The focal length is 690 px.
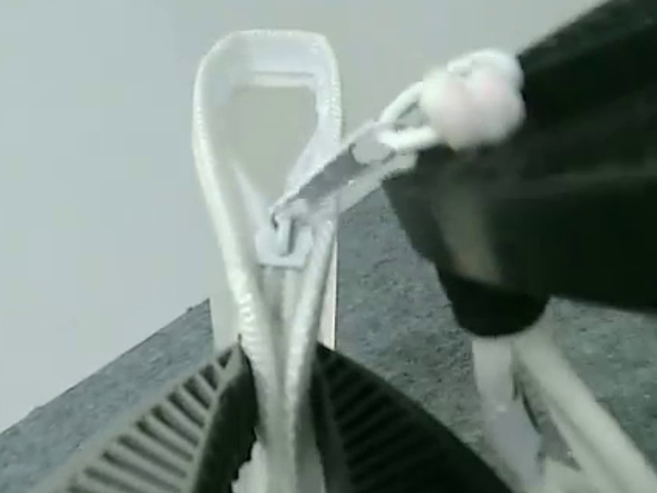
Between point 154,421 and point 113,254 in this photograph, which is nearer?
point 154,421

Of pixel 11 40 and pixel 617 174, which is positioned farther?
pixel 11 40

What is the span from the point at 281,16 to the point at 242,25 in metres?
0.03

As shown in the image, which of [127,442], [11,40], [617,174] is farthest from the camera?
[11,40]

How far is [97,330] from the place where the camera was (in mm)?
528

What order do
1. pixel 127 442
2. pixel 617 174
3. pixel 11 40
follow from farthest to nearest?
pixel 11 40, pixel 127 442, pixel 617 174

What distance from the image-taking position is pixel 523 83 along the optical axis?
3.82 inches

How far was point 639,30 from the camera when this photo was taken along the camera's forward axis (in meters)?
0.09

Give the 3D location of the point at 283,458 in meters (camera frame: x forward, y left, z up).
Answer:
(0.118, 0.008, -0.036)

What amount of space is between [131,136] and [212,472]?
39.6 cm

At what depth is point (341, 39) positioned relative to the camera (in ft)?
1.59

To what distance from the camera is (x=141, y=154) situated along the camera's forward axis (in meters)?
0.47

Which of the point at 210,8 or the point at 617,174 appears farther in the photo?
the point at 210,8

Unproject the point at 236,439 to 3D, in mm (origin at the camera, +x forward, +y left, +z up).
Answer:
(109, 14, -30)

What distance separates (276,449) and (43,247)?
408mm

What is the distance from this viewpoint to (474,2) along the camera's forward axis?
0.51m

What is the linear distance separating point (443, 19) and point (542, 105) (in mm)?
432

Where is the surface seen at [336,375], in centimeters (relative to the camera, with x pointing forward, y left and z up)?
(11.3, -0.1, -2.1)

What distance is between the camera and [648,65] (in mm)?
89

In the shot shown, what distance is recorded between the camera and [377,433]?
0.10 metres

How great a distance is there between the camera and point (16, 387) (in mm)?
523

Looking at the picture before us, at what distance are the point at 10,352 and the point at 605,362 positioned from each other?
41.3 cm
